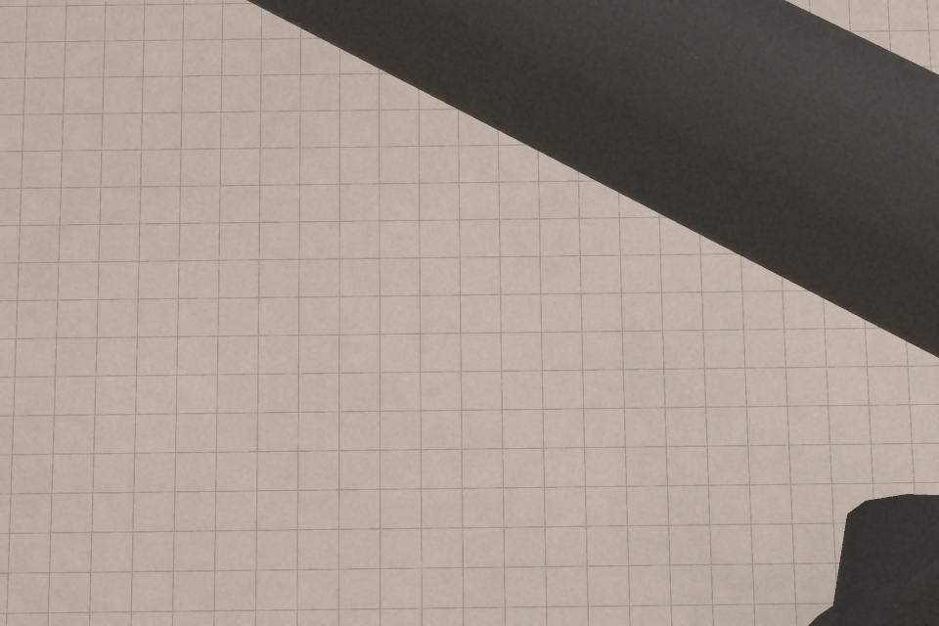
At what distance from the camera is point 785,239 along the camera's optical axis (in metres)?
0.718

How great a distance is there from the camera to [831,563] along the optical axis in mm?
1039

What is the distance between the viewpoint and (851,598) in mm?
910

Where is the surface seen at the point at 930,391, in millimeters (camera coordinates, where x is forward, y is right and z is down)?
(1056, 137, 23)

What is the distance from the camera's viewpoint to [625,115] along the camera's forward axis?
2.389ft

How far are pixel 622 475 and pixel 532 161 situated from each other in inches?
4.05

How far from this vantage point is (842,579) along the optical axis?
0.922 meters

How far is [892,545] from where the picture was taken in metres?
0.905

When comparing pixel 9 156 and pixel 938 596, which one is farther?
pixel 9 156

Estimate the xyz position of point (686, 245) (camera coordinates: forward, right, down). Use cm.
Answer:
(107.2, 6.5, -2.0)

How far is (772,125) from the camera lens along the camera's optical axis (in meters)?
0.714

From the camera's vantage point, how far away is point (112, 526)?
1.044 meters

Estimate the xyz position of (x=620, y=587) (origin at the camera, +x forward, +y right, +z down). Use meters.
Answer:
(1.037, 0.044, 0.080)

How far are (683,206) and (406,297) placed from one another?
0.341 metres

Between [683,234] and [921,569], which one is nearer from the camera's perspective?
[921,569]

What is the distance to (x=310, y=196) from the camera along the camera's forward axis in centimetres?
107.8

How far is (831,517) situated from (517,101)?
33.3 cm

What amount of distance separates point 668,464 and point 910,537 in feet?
0.513

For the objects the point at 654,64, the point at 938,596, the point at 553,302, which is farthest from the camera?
the point at 553,302

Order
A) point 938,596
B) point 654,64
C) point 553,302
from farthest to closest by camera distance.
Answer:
point 553,302 → point 938,596 → point 654,64

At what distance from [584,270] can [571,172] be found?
3.2 cm

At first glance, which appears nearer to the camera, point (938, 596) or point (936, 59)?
point (938, 596)

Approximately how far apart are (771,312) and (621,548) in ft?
0.282
